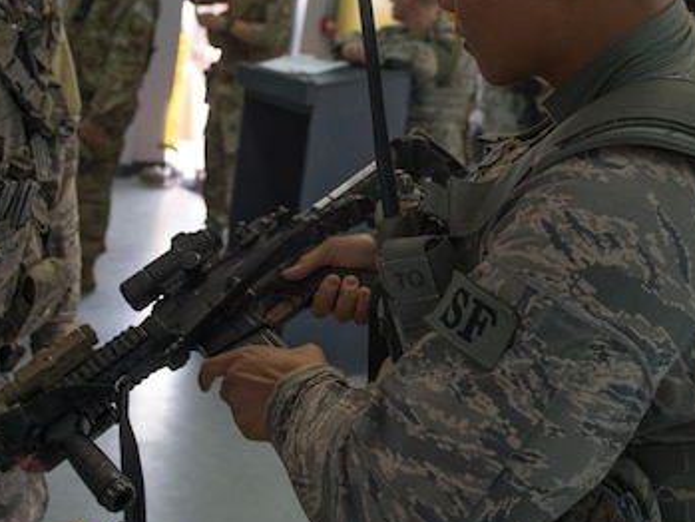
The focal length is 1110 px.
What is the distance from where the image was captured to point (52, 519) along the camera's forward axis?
10.1 ft

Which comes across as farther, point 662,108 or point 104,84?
point 104,84

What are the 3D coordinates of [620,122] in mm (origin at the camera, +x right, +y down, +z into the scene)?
(225, -115, 934)

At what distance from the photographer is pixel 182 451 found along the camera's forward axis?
369 cm

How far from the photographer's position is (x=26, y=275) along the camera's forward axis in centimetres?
166

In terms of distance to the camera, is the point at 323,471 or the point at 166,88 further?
the point at 166,88

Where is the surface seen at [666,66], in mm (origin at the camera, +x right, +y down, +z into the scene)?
(287, -176, 1019)

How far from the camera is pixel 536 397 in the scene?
883mm

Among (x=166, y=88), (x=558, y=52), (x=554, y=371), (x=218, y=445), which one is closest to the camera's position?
(x=554, y=371)

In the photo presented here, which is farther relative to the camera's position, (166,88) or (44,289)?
(166,88)

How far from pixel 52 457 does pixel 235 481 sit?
7.48 feet

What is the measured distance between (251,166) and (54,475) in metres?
1.86

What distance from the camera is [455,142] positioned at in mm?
5268

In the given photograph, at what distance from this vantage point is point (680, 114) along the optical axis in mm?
929

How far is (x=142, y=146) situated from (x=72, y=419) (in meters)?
7.40

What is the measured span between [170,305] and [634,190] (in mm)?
609

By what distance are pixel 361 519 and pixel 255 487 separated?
2.64m

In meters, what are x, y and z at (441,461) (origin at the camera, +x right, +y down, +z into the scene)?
(0.07, 0.16, 0.91)

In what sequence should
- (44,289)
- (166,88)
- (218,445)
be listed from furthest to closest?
(166,88)
(218,445)
(44,289)

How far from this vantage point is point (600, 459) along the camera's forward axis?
91 cm

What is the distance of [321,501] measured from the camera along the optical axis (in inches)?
39.1

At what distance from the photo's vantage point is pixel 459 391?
35.7 inches

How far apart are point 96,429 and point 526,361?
24.9 inches
